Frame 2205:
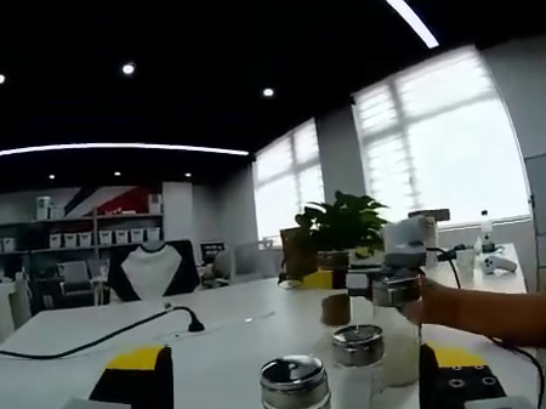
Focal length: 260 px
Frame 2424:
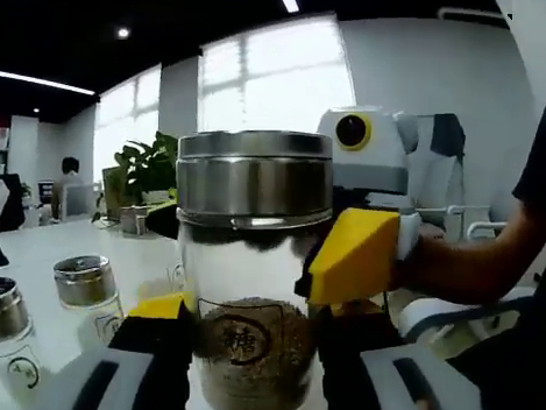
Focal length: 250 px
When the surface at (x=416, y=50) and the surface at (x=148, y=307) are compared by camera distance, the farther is the surface at (x=416, y=50).
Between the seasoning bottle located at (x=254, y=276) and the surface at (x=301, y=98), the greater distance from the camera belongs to the surface at (x=301, y=98).
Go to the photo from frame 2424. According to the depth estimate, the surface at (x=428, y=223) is 54 inches from the camera.
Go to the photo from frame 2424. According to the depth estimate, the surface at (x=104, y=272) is 5 inches from the camera.
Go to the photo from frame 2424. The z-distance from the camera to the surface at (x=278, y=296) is 3 inches.
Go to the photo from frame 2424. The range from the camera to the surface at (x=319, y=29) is 83 inches.
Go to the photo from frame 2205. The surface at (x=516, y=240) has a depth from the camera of 54 inches.
